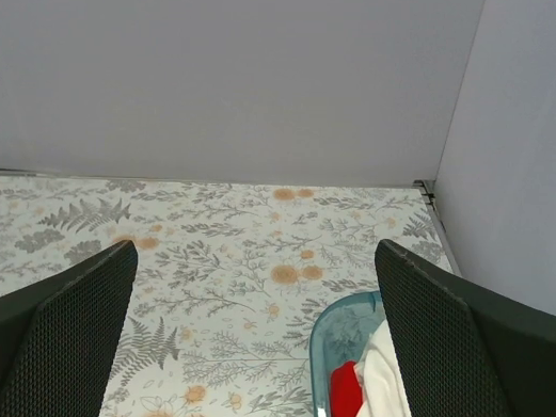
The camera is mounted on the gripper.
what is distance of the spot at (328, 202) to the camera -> Seen from the camera, the spot at (328, 202) lies at a depth of 754 mm.
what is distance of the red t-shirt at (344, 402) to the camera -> Seen from the camera, the red t-shirt at (344, 402) lies at a depth of 403 mm.
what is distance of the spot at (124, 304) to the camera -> Seen from the camera, the spot at (124, 304) lies at a depth of 134 mm.
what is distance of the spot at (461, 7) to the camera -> Seen from the camera, the spot at (461, 7) lies at a depth of 645 mm.
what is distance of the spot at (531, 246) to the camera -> Seen from the camera, the spot at (531, 246) lies at a depth of 498 mm.
